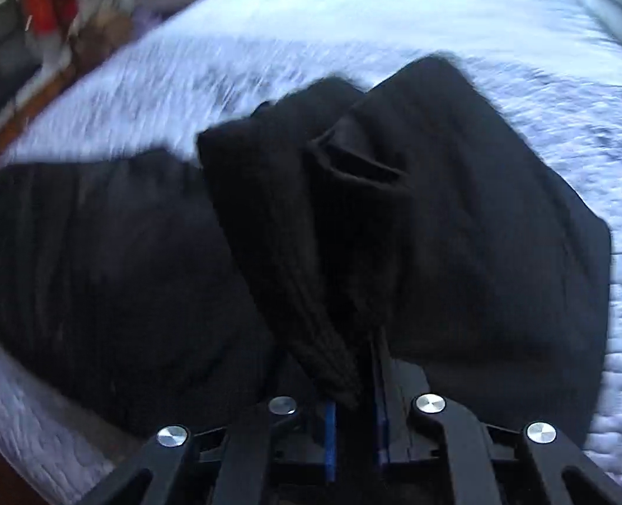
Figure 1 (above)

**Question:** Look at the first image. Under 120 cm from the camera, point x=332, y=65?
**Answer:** Yes.

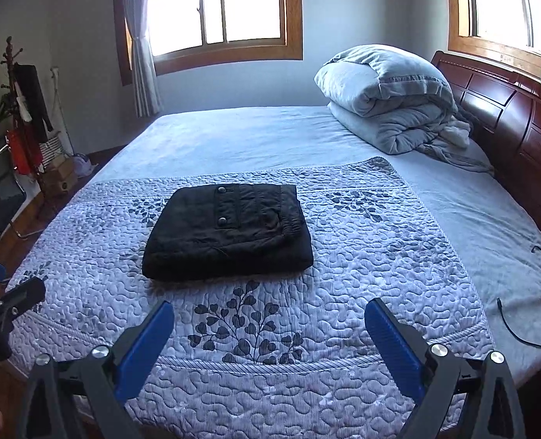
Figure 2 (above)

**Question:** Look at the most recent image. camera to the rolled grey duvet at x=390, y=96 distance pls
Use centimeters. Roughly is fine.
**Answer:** 83

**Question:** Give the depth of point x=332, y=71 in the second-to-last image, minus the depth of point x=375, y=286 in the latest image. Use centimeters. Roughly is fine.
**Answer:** 10

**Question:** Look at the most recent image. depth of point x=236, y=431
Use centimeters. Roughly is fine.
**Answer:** 24

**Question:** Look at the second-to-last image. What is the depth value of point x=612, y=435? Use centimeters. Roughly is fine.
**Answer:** 17

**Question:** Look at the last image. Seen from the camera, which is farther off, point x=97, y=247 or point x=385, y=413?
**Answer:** point x=97, y=247

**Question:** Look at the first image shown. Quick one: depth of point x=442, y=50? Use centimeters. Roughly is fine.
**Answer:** 55

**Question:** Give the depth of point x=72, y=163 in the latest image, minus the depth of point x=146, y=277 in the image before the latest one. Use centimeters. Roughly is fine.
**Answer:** 164

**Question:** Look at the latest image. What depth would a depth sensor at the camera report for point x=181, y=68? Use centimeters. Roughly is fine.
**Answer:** 178

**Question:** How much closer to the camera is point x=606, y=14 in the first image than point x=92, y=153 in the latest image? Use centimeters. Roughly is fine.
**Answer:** 161

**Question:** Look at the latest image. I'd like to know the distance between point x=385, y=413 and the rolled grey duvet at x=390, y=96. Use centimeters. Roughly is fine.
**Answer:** 107

